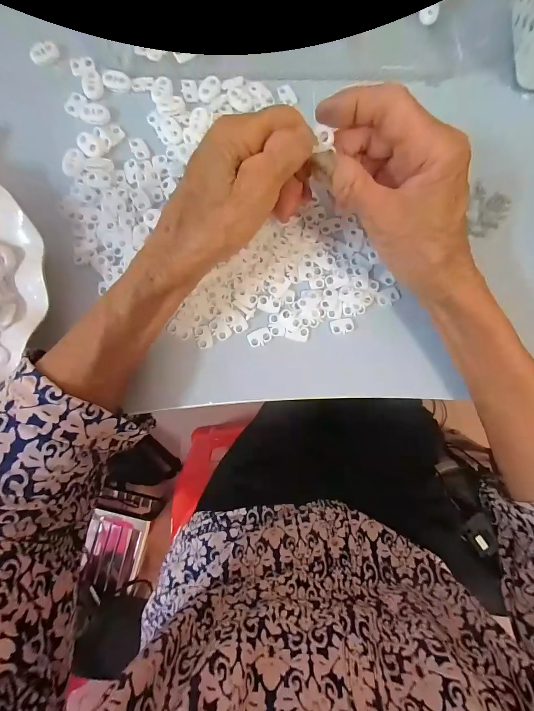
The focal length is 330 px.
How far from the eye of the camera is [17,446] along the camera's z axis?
0.622 feet

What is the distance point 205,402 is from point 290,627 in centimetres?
17.4

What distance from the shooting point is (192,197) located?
0.566 ft

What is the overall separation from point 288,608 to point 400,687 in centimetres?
8.2

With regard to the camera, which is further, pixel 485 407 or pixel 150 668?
pixel 485 407

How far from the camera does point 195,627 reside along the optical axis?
9.59 inches

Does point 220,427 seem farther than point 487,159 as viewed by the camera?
Yes

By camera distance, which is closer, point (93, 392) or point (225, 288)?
point (93, 392)

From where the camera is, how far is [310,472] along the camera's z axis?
1.357 feet

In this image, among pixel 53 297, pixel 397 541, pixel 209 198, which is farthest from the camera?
pixel 397 541

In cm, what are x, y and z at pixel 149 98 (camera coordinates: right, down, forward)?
(-9.5, -20.8, 26.4)

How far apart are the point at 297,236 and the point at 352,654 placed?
29.4 cm

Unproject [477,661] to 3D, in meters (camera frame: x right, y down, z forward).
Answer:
(0.150, 0.218, 0.231)

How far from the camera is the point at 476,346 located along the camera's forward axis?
216 millimetres

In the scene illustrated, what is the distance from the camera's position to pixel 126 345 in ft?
0.654

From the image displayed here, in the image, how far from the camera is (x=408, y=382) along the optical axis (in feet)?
0.877

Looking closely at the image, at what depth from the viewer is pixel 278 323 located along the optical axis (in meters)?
0.257

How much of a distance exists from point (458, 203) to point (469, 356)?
100mm

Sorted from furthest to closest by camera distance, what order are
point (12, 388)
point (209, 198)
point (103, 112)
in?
point (103, 112)
point (12, 388)
point (209, 198)

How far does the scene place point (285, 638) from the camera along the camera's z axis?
227 millimetres

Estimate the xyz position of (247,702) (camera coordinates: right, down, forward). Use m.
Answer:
(-0.011, 0.195, 0.183)

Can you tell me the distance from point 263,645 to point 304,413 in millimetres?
247

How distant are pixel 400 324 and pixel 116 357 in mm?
212
